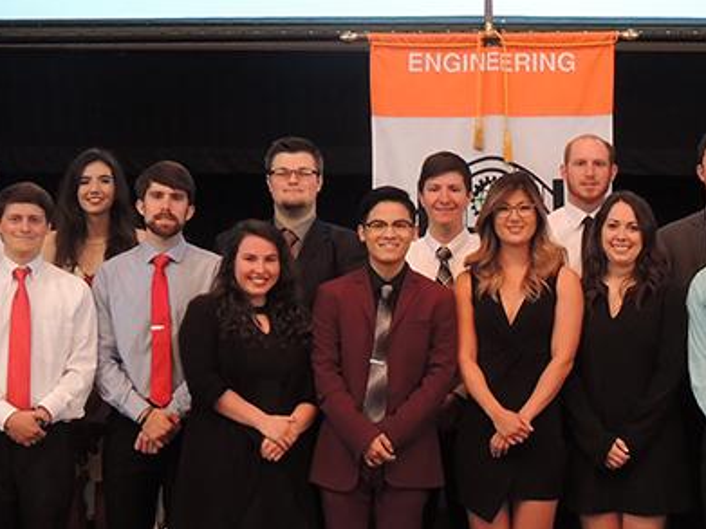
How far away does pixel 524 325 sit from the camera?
3.90 m

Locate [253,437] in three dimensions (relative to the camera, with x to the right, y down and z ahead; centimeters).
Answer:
(-27, 47, 394)

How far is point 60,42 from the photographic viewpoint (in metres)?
6.35

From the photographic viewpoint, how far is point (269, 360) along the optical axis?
3944 mm

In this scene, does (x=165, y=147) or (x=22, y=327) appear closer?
(x=22, y=327)

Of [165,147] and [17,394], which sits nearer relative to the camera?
[17,394]

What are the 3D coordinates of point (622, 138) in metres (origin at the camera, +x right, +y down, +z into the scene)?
(1.16, -0.54, 6.15)

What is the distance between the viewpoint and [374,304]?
3969 mm

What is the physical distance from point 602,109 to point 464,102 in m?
0.54

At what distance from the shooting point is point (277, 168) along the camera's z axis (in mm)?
4429

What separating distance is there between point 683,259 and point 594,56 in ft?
5.10

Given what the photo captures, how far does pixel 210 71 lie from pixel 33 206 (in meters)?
2.19

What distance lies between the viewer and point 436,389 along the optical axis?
3870 millimetres

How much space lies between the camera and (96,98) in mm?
6342

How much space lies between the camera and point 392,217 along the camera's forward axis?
13.1ft

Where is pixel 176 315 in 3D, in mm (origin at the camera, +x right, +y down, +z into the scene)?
(-516, 148, 4251)

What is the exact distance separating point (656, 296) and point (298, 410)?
40.5 inches

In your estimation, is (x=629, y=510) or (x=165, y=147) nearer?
(x=629, y=510)

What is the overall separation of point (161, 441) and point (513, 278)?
109 centimetres

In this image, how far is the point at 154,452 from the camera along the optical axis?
414 centimetres

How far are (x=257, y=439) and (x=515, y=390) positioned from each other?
2.34 ft
